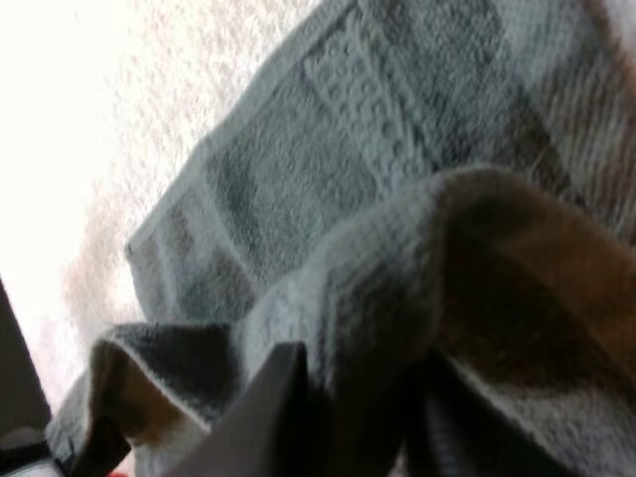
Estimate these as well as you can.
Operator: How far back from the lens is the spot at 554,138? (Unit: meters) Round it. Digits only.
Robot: 0.16
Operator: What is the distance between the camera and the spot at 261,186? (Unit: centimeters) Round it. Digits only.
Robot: 27
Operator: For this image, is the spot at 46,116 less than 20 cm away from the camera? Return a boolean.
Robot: False
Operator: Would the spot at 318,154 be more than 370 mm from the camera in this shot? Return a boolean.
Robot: False
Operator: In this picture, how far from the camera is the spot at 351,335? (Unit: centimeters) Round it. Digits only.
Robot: 10
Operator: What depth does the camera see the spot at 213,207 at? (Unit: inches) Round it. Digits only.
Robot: 12
